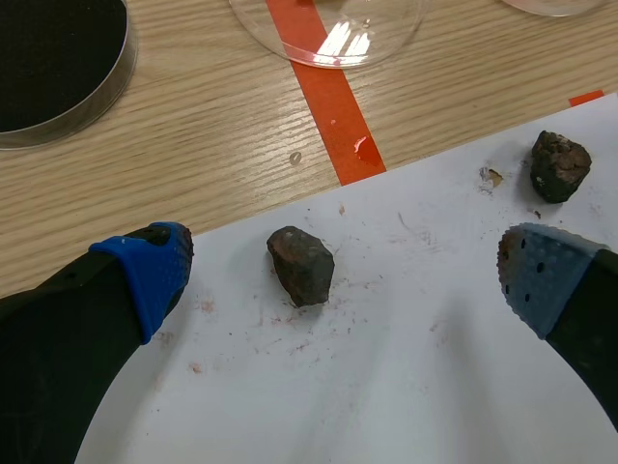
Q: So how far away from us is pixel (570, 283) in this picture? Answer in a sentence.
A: I'd estimate 8.2 cm.
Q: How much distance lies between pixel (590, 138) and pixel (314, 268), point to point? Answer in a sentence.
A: They're about 14.3 cm apart.
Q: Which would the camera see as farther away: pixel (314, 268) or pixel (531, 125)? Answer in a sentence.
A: Pixel (531, 125) is farther.
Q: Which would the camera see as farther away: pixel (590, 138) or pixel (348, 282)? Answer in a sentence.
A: Pixel (590, 138) is deeper.
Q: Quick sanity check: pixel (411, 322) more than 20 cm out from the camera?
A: nope
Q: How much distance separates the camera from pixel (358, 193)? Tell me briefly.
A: Around 15.1 cm.
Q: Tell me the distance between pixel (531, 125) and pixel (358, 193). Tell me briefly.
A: Estimated: 8.7 cm.
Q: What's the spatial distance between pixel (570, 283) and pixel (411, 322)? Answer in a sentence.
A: It comes to 6.7 cm.
